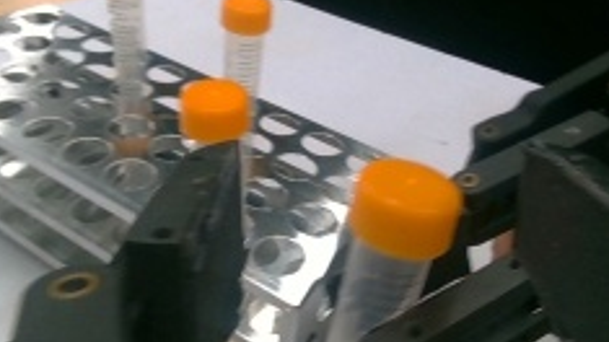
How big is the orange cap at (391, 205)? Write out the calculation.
Physical size ~ 2.0 cm
Edges: (353, 192), (454, 226)
Size in the image = sqrt((454 - 353)**2 + (226 - 192)**2) = 107 px
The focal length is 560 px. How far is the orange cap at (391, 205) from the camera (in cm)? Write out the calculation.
Depth = focal length * physical size / size in the image = 560 * 2.0 / 107 = 10.5 cm
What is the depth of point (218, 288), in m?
0.086
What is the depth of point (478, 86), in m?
0.495
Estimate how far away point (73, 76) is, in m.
0.269
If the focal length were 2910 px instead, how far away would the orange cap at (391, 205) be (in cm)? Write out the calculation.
Depth = focal length * physical size / size in the image = 2910 * 2.0 / 107 = 54.4 cm
